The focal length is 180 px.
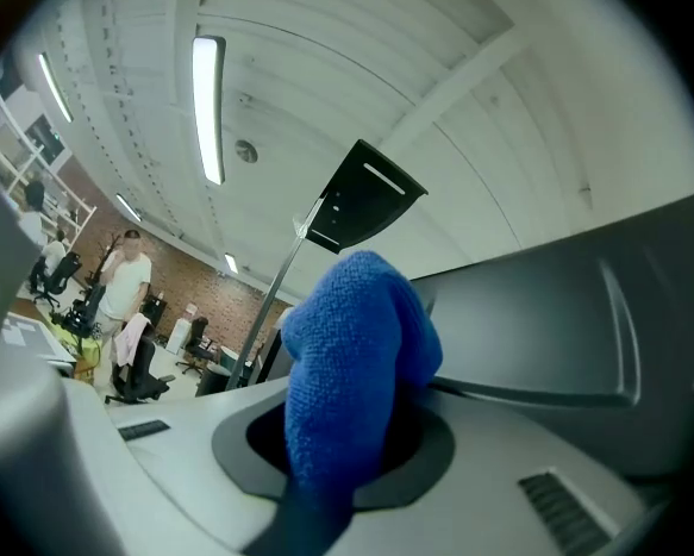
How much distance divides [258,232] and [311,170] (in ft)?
6.294

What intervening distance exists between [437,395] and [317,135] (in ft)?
4.913

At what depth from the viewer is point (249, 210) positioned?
91.85 inches

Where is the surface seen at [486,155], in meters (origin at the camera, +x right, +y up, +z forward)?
(0.774, 0.678, 0.750)

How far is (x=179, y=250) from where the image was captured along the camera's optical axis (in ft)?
11.844

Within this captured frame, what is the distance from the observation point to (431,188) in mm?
1099

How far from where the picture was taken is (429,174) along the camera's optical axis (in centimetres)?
102.6

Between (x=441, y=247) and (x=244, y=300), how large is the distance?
4.285 meters

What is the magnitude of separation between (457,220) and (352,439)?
1.490 metres

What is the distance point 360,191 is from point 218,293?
4.807 m

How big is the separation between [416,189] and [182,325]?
479.8cm

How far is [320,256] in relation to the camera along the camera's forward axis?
2.615m

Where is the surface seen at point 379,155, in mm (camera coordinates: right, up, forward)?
(39, 146, 191)

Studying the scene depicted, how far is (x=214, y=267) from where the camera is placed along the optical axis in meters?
3.911

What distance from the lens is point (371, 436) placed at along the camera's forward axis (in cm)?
5.2

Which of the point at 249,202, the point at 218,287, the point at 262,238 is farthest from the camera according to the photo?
the point at 218,287

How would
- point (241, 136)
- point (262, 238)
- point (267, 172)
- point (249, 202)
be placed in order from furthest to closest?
1. point (262, 238)
2. point (249, 202)
3. point (267, 172)
4. point (241, 136)

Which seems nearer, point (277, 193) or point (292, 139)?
point (292, 139)

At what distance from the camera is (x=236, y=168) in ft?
5.396

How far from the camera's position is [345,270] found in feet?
0.211

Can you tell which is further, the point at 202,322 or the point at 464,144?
the point at 202,322

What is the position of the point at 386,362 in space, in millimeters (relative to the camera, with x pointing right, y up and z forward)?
(14, -29, 58)

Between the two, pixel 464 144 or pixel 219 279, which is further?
pixel 219 279
